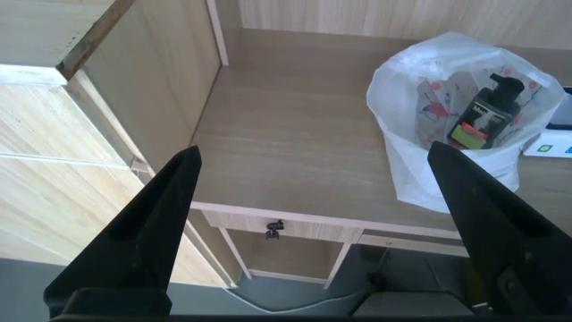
Measured from the camera, the surface at 46,55 is 9.5 inches away.
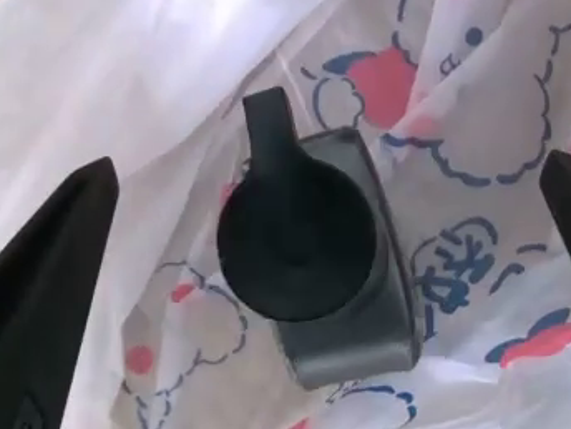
Measured from the camera, the surface at 25,173 is 8.9 inches away.
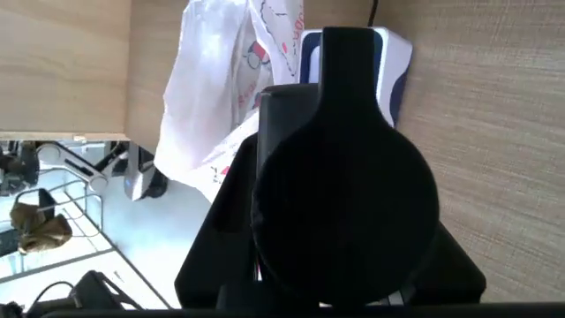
Measured from the camera, the surface at 220,131 is 18.4 inches away.
